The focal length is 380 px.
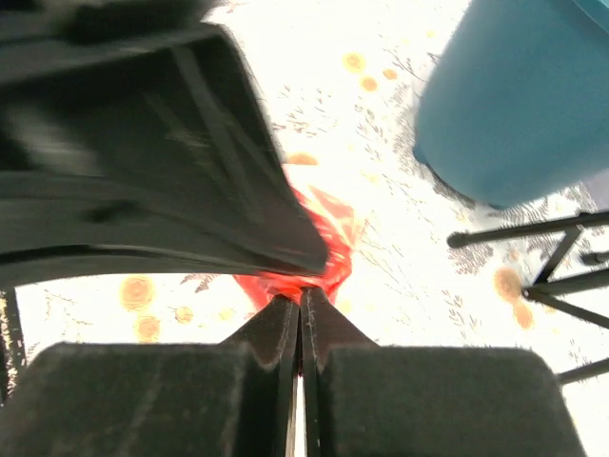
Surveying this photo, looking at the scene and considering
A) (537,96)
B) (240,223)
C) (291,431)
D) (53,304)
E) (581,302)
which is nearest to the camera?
(291,431)

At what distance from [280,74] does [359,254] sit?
0.27m

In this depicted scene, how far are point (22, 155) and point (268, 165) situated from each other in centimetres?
6.7

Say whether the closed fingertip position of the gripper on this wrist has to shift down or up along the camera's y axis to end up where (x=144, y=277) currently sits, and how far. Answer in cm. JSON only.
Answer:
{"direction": "down", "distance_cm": 2.9}

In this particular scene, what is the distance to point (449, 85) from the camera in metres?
0.38

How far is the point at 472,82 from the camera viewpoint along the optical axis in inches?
13.37

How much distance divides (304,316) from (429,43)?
22.75 inches

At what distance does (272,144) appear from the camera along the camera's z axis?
0.12m

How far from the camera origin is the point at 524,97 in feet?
0.98

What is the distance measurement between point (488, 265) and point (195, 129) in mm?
446

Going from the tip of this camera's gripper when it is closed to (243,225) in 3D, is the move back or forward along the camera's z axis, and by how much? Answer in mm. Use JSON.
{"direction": "back", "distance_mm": 51}

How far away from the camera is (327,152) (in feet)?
1.56

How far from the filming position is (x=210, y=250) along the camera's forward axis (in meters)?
0.09

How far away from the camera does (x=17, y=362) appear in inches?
14.48

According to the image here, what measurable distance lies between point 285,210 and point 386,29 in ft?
1.78

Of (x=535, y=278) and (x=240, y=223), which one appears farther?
(x=535, y=278)

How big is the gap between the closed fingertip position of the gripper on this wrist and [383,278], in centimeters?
30.1

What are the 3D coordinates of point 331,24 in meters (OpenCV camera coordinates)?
(0.039, -0.303, 0.540)

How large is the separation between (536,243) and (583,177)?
13.1 cm

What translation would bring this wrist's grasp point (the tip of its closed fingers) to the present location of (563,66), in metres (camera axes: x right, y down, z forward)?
(0.181, -0.135, 0.107)

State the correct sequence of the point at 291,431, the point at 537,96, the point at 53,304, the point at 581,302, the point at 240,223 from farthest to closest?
the point at 581,302 > the point at 53,304 > the point at 537,96 > the point at 240,223 > the point at 291,431

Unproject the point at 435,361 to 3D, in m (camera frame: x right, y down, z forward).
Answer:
(0.012, 0.011, 0.033)

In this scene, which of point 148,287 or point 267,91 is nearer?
point 148,287

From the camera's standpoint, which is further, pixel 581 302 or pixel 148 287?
pixel 581 302

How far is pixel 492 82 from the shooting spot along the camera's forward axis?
31.7cm

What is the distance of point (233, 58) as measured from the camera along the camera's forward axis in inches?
4.08

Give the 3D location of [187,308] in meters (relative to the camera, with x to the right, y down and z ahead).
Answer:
(-0.125, 0.081, 0.397)
